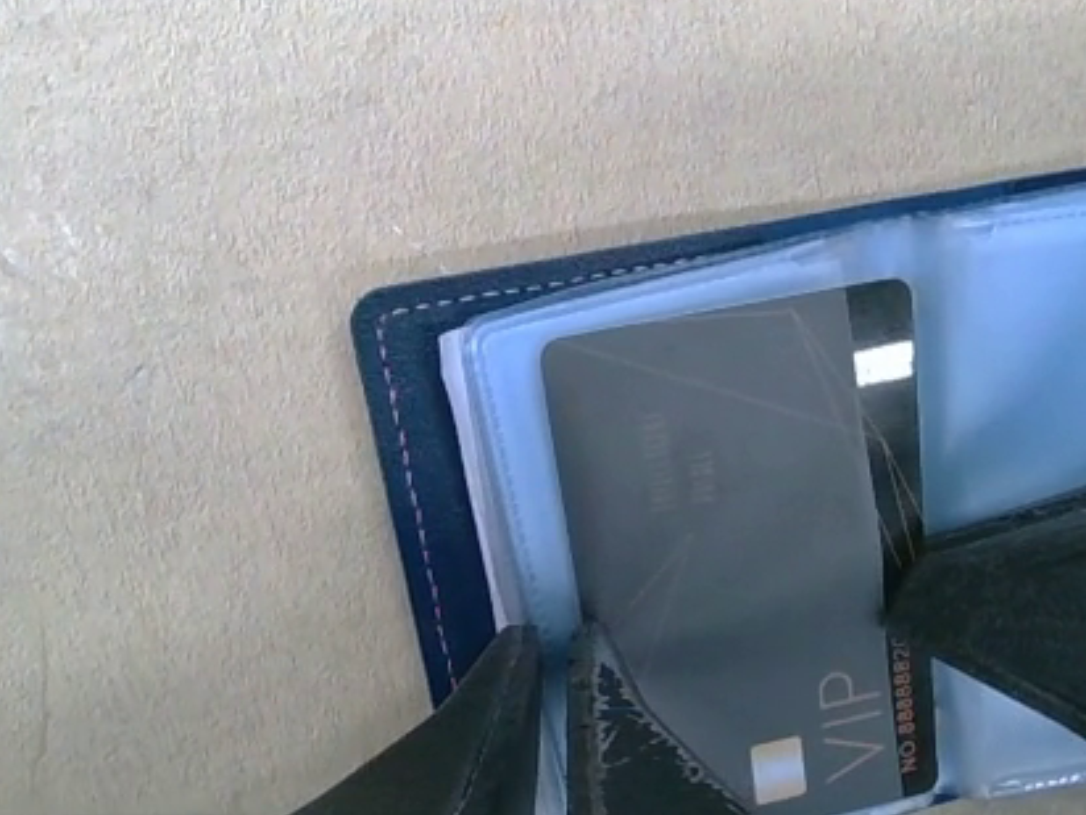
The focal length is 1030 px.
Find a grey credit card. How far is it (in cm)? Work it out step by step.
Location: (736, 441)
Opposite edges: (581, 592), (917, 542)
Apparent size = sqrt((917 - 581)^2 + (592 - 542)^2) = 340 px
True size ≈ 5.2 cm
Distance = focal length * true size / apparent size = 1030 * 5.2 / 340 = 15.8 cm
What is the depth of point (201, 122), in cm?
13.2
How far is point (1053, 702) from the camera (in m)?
0.145
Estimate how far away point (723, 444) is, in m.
0.146
